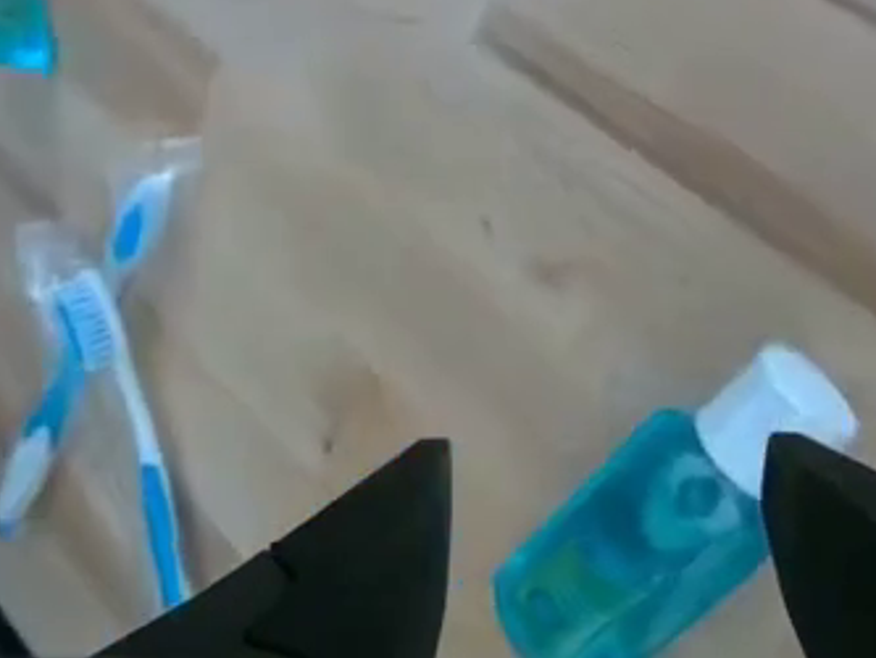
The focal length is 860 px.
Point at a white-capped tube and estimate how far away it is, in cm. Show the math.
Position in the image: (658, 546)
Edge pixels: (610, 455), (741, 586)
Size in the image = √((741 − 610)² + (586 − 455)²) = 185 px
Actual size ≈ 3.8 cm
Distance from the camera = focal length × actual size ÷ size in the image = 860 × 3.8 ÷ 185 = 17.7 cm
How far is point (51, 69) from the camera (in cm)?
29.5
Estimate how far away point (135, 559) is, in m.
0.31
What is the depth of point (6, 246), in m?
0.33
